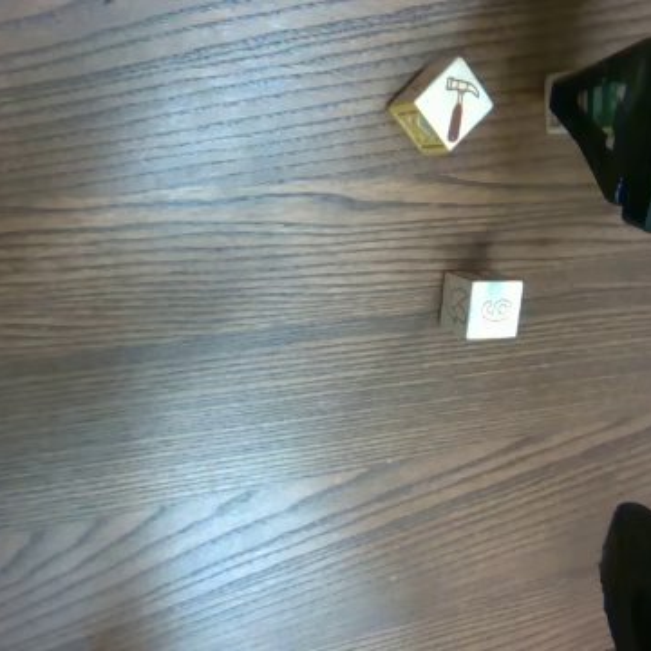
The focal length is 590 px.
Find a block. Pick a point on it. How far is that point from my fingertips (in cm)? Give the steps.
Where the fingertips would meet: pixel (280, 534), depth ≈ 9.5 cm
Block: pixel (442, 105), depth ≈ 26.5 cm
Forward = object depth - fingertip depth = 26.5 - 9.5 = 17.0 cm
Right of the fingertips ≈ 7.2 cm
Down from the fingertips ≈ -13.4 cm
Straight-line distance = √(forward² + right² + down²) = √(17.0² + 7.2² + (-13.4)²) = 22.8 cm
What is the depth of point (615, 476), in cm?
39.8
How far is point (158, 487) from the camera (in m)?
0.310
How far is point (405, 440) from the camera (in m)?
0.345
